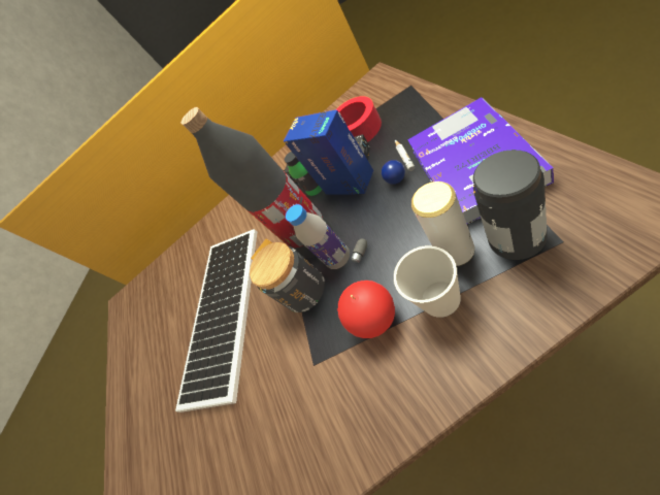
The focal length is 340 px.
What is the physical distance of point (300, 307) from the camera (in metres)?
0.572

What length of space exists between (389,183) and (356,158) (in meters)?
0.076

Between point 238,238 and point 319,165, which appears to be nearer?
point 319,165

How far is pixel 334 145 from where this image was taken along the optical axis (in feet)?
1.882

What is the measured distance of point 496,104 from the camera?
1.669m

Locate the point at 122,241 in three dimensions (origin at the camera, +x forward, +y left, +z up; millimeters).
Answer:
(991, 601, 16)

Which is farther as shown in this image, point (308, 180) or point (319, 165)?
point (308, 180)

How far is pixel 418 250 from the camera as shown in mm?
446

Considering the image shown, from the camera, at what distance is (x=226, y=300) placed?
26.96 inches

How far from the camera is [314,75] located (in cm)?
95.0

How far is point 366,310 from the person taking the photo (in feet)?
1.481

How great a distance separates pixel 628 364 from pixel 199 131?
1.218 m

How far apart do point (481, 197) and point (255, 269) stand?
1.118ft

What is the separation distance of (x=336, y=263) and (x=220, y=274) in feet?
0.942

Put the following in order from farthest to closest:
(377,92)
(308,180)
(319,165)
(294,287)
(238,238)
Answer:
(377,92)
(238,238)
(308,180)
(319,165)
(294,287)

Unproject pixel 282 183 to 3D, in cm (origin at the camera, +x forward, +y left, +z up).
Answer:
(53.1, 7.4, 10.0)

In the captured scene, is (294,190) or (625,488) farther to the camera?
(625,488)

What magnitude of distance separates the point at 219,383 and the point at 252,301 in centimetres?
15.6

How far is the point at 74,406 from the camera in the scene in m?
2.116

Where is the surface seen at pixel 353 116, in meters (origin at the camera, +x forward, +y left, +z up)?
(0.786, -0.053, 0.301)

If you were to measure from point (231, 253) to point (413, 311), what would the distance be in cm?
43.2

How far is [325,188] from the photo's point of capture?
2.284 feet

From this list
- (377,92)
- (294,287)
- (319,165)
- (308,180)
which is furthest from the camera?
(377,92)
